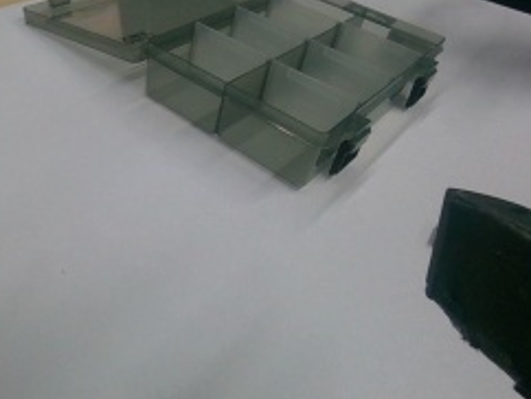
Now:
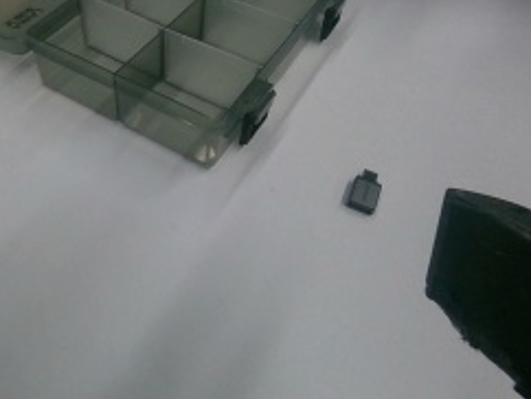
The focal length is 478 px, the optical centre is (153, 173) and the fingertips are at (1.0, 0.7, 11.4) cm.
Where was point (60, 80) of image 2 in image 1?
[166, 91]
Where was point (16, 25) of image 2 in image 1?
[130, 41]
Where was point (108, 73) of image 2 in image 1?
[220, 82]
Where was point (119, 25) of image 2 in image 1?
[227, 53]
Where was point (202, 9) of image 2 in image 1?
[303, 56]
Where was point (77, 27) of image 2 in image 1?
[185, 54]
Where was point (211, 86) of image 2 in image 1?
[308, 116]
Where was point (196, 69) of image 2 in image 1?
[295, 100]
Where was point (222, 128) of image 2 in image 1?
[323, 146]
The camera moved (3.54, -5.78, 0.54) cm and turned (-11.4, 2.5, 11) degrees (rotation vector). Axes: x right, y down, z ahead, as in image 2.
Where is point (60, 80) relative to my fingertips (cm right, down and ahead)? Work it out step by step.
Same point in image 1: (166, 91)
Lens distortion: small
Without the rotation = (166, 91) rotated by (11.4, -2.5, -11) degrees = (119, -10)
Disparity in y = -10 - 80 = -90 px
Pixels from centre = -10 - 173 = -183 px
Depth = (focal length * move down - pixels from centre * move ahead) / disparity = (478 * (-5.78) - (-183) * 0.54) / (-90) = (-2762.84 - (-98.82)) / (-90) = -2664.02 / (-90) = 29.6 cm
Right of the camera = (x - centre x) * depth / focal length = (60 - 153) * 29.6 / 478 = -5.8 cm
Down from the camera = (y - centre y) * depth / focal length = (80 - 173) * 29.6 / 478 = -5.8 cm
Offset = (right, down, depth) - fingertips = (-5.8, -5.8, 29.6) - (1.0, 0.7, 11.4) = (-6.8, -6.5, 18.2) cm
Between the fingers? no
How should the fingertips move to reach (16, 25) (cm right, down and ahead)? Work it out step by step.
Same point in image 1: (130, 41)
Lens distortion: small
Without the rotation = (130, 41) rotated by (11.4, -2.5, -11) degrees = (70, -59)
Disparity in y = -59 - 25 = -84 px
Pixels from centre = -59 - 173 = -232 px
Depth = (focal length * move down - pixels from centre * move ahead) / disparity = (478 * (-5.78) - (-232) * 0.54) / (-84) = (-2762.84 - (-125.28)) / (-84) = -2637.56 / (-84) = 31.4 cm
Right of the camera = (x - centre x) * depth / focal length = (16 - 153) * 31.4 / 478 = -9.0 cm
Down from the camera = (y - centre y) * depth / focal length = (25 - 173) * 31.4 / 478 = -9.7 cm
Offset = (right, down, depth) - fingertips = (-9.0, -9.7, 31.4) - (1.0, 0.7, 11.4) = (-10.0, -10.4, 20.0) cm
Between the fingers? no
